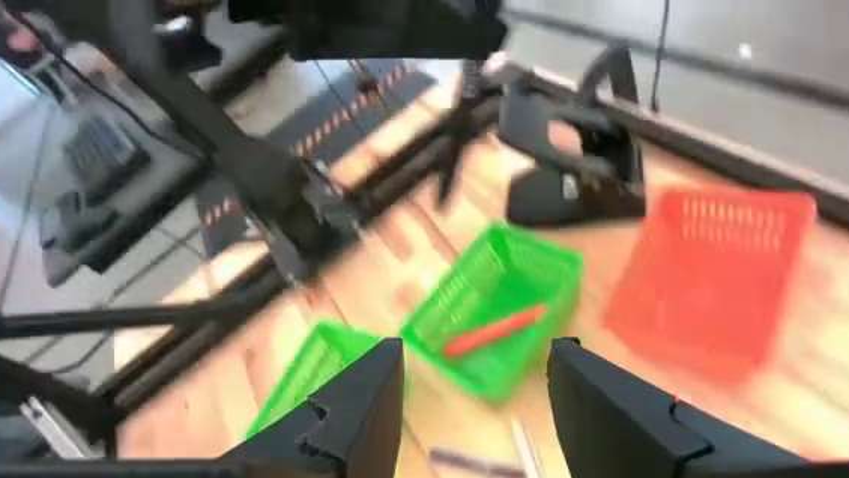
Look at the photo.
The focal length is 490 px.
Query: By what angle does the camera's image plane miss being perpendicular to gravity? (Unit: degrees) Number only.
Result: 48
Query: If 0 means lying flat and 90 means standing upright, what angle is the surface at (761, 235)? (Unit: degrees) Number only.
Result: 78
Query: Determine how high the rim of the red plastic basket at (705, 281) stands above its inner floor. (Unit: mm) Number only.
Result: 54
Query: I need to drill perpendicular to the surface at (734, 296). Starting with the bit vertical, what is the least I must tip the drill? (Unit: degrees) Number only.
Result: 3
